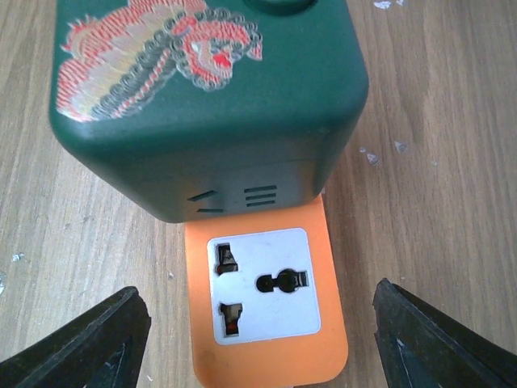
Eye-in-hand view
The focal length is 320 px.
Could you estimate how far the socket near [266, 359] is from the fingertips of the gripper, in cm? 1.6 centimetres
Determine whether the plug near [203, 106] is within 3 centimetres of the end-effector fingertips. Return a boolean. false
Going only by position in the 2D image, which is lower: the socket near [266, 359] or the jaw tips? the socket near [266, 359]
